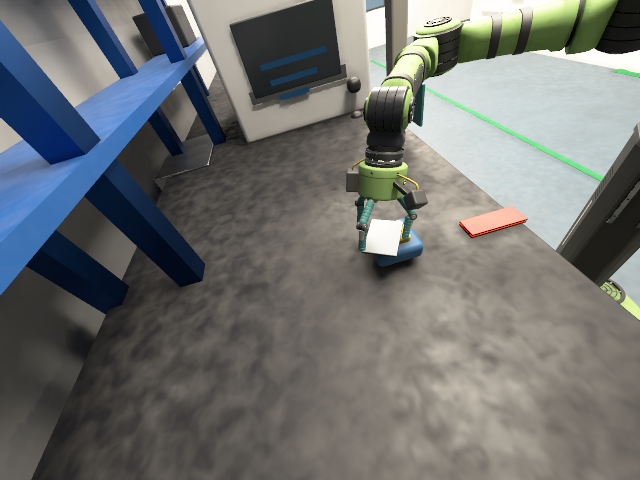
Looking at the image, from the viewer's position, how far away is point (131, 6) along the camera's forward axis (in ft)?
5.102

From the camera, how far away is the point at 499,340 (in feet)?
1.414

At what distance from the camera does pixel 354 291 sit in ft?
1.818

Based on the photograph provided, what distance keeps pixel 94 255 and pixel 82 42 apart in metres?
0.914

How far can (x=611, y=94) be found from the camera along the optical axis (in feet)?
7.771

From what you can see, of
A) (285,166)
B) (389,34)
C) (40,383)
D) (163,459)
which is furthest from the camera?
(285,166)

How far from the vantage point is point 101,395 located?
511 millimetres

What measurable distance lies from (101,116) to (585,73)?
425.5 cm

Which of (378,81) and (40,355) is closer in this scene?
(40,355)

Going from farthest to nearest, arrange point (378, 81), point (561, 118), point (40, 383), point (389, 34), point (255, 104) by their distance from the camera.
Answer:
point (378, 81) > point (561, 118) > point (255, 104) > point (389, 34) > point (40, 383)

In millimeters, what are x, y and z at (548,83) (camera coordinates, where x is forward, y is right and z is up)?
(2773, 2463, 1687)

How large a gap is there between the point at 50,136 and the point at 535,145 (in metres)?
2.791

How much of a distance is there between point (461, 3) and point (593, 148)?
557.6 centimetres

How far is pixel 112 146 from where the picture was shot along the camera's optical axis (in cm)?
47.1

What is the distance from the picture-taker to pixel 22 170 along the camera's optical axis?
0.432 m

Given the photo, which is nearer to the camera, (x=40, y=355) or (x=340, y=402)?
(x=340, y=402)

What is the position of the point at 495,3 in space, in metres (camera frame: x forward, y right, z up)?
(3.769, 2.571, 3.464)

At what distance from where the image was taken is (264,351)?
504mm

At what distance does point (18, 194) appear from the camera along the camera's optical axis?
35.4 centimetres

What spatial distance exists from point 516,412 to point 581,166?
2250mm

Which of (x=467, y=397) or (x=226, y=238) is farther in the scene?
(x=226, y=238)

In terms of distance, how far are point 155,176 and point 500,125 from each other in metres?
2.823

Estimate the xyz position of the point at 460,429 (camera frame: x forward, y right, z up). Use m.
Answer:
(0.364, 0.199, -0.268)
